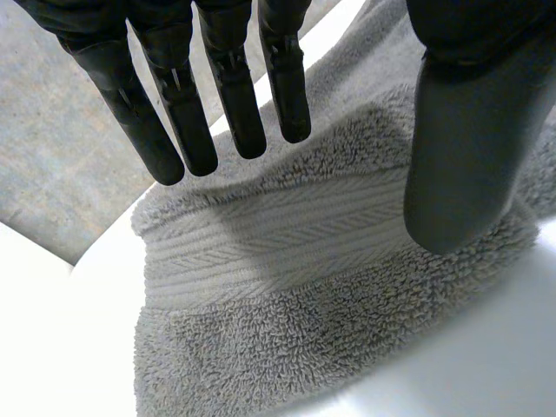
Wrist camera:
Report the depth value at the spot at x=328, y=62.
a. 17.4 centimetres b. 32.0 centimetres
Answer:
b. 32.0 centimetres
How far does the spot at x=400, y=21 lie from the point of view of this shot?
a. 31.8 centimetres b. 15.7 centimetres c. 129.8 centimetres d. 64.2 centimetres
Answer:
a. 31.8 centimetres
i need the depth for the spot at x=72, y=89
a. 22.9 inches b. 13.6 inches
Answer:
a. 22.9 inches
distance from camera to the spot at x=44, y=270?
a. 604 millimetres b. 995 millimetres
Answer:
a. 604 millimetres
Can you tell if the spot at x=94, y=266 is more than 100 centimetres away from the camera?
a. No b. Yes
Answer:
a. No
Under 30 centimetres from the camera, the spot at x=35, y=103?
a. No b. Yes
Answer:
a. No
